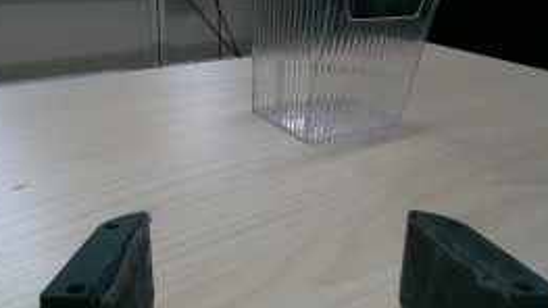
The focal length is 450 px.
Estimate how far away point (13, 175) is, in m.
0.263
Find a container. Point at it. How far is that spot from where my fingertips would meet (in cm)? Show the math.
Where the fingertips would meet: at (284, 235), depth: about 11.2 cm
Container: at (338, 44), depth: about 28.8 cm
Forward = object depth - fingertip depth = 28.8 - 11.2 = 17.6 cm
Right of the fingertips: about 5.1 cm
Down from the fingertips: about -11.2 cm
Distance = sqrt(forward^2 + right^2 + down^2) = sqrt(17.6^2 + 5.1^2 + (-11.2)^2) = 21.5 cm
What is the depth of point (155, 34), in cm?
146.5
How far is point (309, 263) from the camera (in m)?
0.207
